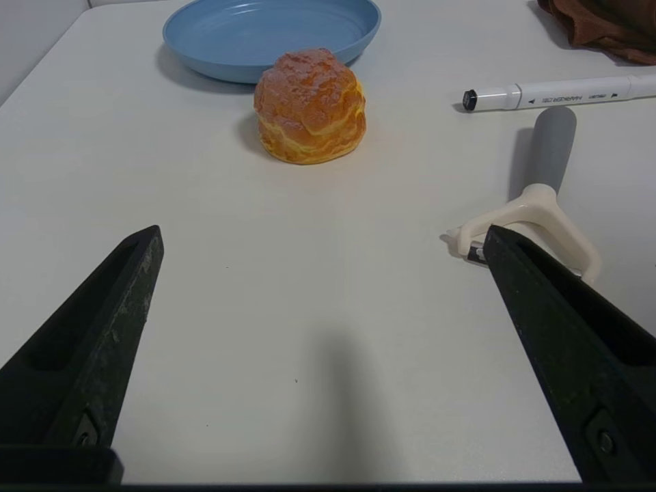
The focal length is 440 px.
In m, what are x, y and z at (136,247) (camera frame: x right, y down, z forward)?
(-0.047, 0.000, 0.105)

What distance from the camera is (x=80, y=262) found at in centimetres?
23.0

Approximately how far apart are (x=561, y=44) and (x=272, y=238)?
34.9 cm

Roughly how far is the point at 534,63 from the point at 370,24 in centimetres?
14.7

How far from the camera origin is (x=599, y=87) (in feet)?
1.090

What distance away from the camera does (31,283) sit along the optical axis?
0.220 m

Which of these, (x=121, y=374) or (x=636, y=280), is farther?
(x=636, y=280)

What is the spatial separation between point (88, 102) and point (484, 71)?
337 millimetres

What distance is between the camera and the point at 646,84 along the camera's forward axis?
336mm

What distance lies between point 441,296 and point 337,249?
5.8cm

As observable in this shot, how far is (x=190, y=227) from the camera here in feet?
0.819

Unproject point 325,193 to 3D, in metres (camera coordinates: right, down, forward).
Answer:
(-0.002, -0.032, 0.270)

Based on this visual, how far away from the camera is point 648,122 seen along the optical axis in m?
0.322

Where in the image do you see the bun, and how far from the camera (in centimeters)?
[311,108], 26.0 centimeters

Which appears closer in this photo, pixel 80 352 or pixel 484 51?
pixel 80 352

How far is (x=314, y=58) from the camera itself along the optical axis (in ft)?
0.885

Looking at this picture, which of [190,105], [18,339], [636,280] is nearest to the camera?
[18,339]

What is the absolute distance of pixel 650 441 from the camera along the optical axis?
71mm
